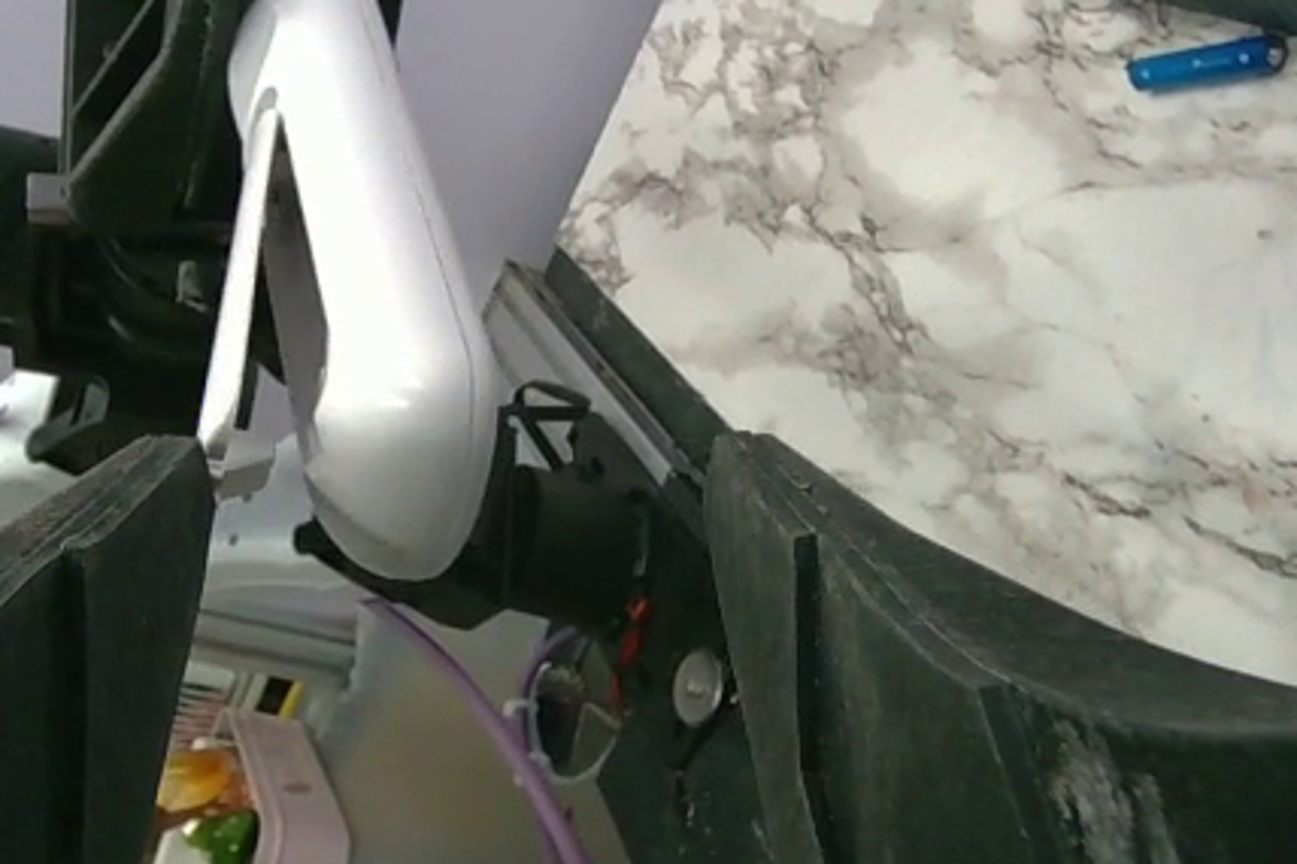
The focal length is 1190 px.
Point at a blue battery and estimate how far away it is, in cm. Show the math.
Location: (1246, 59)
Opposite edges: (1132, 81), (1287, 50)
Size in the image = √((1287 - 1132)² + (81 - 50)²) = 158 px
Physical size ≈ 4.1 cm
Distance from the camera = focal length × physical size / size in the image = 1190 × 4.1 / 158 = 30.9 cm
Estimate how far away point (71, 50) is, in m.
0.272
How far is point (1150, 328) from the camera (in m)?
0.332
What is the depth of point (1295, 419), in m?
0.287
